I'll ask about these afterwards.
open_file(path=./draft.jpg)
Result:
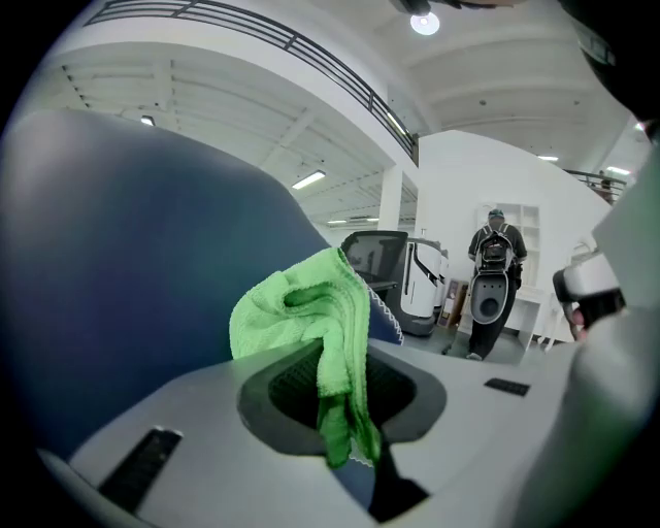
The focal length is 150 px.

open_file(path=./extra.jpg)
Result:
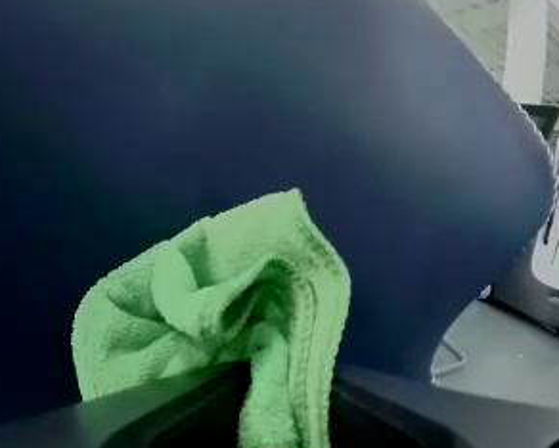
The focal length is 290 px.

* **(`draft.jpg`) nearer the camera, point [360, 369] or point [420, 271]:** Point [360, 369].
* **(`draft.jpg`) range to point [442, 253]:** 208cm.
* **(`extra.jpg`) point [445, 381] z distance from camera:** 87cm.
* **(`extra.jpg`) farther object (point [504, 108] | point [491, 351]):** Point [491, 351].
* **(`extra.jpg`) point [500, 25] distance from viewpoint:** 252cm.
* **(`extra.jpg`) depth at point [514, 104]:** 21cm.
